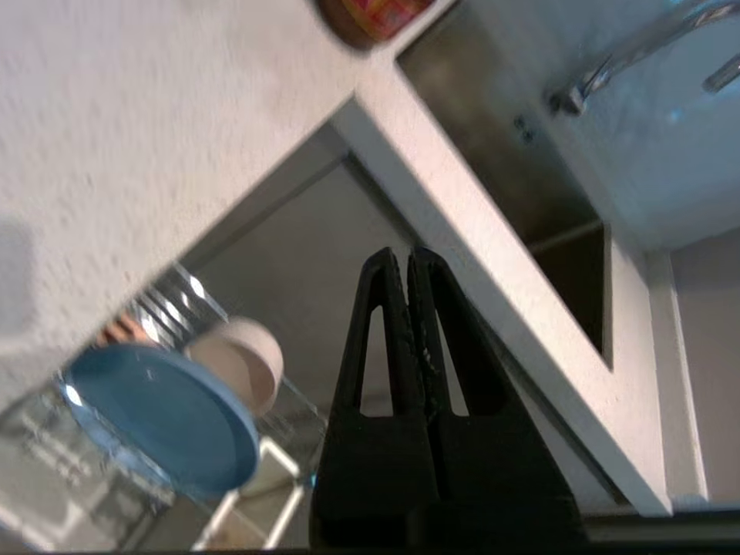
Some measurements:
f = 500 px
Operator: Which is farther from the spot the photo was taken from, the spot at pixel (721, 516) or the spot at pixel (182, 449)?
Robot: the spot at pixel (721, 516)
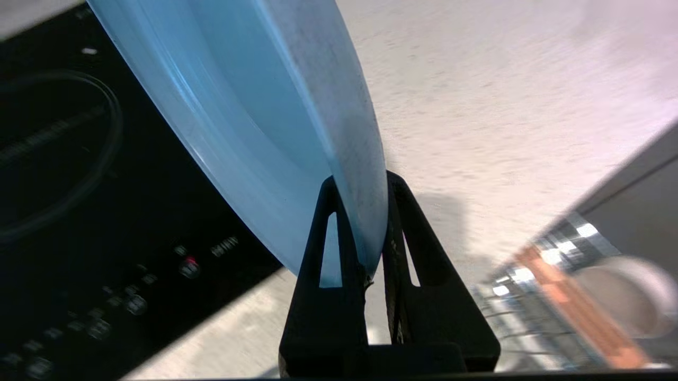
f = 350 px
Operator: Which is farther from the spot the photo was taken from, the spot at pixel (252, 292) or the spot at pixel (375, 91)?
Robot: the spot at pixel (375, 91)
